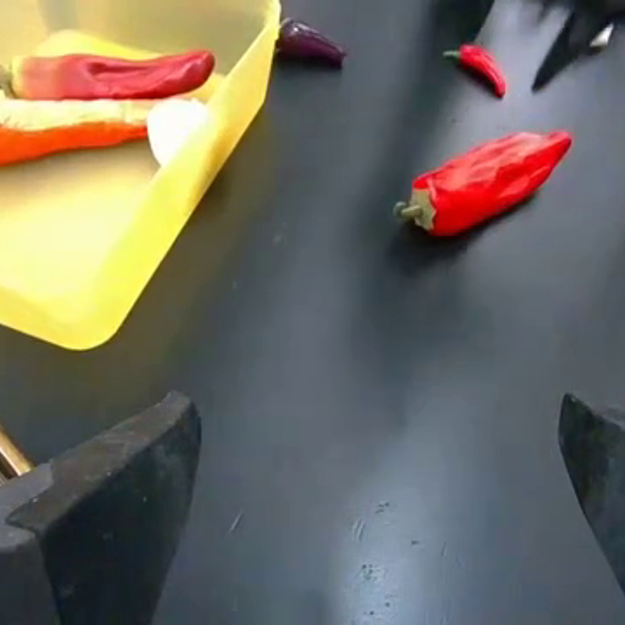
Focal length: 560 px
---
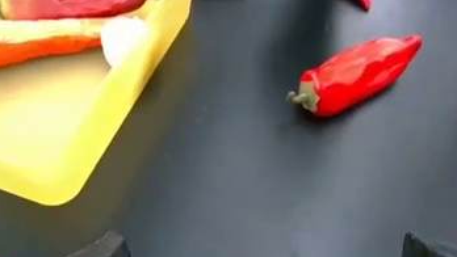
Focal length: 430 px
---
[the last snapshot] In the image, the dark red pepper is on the right.
